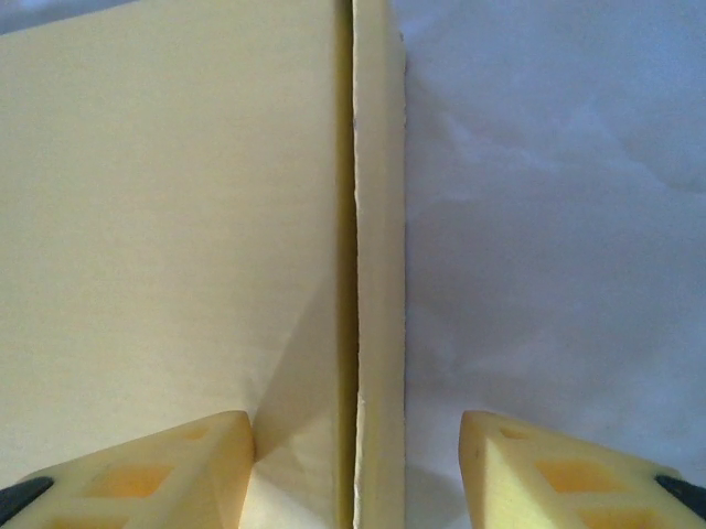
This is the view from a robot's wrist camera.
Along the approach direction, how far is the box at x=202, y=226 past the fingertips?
About 0.027 m.
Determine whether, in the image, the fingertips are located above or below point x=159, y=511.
Above.
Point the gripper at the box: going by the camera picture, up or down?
Up.
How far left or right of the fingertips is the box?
0.036 m to the left.
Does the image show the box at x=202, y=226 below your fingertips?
No.
